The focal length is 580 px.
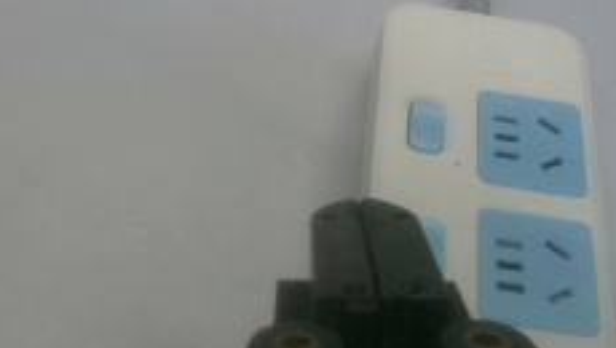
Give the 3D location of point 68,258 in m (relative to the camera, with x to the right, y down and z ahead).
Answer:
(-0.075, 0.026, 0.180)

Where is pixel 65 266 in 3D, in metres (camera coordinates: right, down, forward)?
(-0.075, 0.029, 0.179)

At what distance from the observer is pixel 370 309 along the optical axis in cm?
8.0

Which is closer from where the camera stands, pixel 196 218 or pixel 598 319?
pixel 598 319

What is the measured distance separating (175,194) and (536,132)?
11.8 cm

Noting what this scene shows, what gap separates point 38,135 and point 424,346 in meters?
0.164

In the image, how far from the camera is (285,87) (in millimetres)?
217

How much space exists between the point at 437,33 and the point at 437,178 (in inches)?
2.18

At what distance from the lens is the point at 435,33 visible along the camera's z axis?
19.9cm

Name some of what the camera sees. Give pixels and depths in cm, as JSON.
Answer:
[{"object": "power strip", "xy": [504, 169], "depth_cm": 17.5}]

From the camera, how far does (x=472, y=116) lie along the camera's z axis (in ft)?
0.604

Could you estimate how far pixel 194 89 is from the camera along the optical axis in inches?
8.36

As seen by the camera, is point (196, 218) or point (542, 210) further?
point (196, 218)

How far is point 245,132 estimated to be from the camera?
0.679 feet

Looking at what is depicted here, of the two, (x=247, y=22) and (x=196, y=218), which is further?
(x=247, y=22)

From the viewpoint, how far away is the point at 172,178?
19.6 centimetres

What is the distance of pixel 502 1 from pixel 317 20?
0.080 m

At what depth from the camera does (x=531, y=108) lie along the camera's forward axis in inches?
7.39
